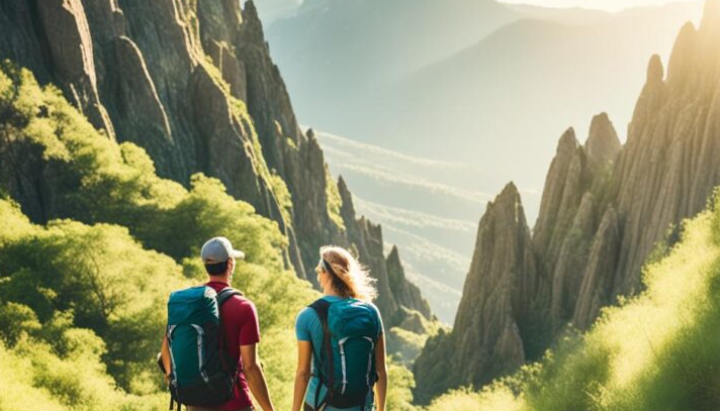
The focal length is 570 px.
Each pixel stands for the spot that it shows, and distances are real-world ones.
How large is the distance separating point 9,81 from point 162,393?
24184 mm

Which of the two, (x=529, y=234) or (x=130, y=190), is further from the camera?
(x=529, y=234)

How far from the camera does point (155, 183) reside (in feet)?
122

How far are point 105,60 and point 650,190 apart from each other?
41187 mm

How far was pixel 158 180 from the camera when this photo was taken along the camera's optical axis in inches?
1505

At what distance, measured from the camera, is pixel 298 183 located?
78505mm

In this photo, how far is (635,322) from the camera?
9557 millimetres

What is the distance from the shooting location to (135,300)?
76.8 ft

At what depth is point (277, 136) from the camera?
3002 inches

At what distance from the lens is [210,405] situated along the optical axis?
238 inches

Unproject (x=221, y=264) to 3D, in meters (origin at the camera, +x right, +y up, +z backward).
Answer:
(-1.49, -0.64, -6.33)

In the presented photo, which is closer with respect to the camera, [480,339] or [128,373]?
[128,373]

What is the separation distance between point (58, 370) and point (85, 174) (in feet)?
68.3

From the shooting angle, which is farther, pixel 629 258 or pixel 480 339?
pixel 480 339

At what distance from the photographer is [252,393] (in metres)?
6.25

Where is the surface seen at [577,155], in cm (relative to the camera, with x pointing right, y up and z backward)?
(2001, 461, -5179)

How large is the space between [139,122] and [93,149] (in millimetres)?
11628

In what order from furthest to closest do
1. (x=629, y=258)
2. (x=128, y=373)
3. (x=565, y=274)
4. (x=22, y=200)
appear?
(x=565, y=274), (x=629, y=258), (x=22, y=200), (x=128, y=373)

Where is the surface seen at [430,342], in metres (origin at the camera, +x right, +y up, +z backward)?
(7.82, -15.25, -62.61)

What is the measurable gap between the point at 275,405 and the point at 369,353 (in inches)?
655

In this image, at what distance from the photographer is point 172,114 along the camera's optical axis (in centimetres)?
5178

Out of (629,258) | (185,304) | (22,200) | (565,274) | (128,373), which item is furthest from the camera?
(565,274)

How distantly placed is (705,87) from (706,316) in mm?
35481
